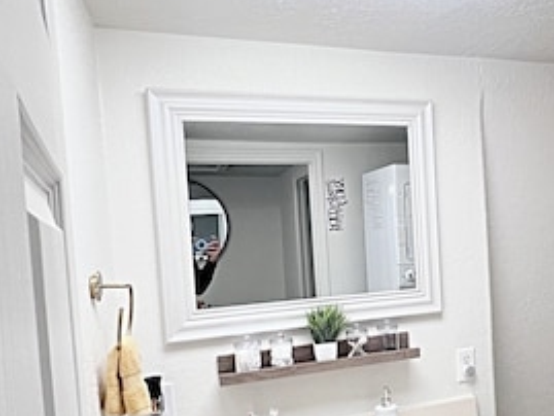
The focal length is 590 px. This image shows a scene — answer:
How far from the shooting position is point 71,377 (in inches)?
24.2

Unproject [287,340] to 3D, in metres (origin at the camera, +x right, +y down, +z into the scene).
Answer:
(0.04, 0.42, 1.85)

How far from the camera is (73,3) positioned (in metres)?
1.48

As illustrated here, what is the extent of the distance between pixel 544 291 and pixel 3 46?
2.19 m

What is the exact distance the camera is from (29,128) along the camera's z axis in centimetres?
44

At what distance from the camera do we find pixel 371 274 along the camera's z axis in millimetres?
1951

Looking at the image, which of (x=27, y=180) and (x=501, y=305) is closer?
(x=27, y=180)

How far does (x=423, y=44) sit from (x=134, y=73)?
2.91 feet

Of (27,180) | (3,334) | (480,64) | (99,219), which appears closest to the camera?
(3,334)

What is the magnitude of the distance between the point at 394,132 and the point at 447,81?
280 mm

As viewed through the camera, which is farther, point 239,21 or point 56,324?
point 239,21

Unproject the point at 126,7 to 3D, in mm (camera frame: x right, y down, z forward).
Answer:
(-365, -510, 1699)

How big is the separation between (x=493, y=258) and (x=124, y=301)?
4.18ft

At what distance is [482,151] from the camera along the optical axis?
2081 millimetres

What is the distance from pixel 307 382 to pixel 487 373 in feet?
2.12

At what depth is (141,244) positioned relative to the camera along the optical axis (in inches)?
72.0

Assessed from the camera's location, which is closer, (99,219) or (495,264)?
(99,219)

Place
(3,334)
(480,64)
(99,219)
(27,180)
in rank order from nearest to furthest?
1. (3,334)
2. (27,180)
3. (99,219)
4. (480,64)

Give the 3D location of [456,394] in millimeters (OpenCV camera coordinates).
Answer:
(621, 647, 1922)

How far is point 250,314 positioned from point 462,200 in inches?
32.3

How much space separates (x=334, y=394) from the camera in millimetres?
1875

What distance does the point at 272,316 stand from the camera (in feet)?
6.16

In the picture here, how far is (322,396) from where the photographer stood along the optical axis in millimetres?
1867
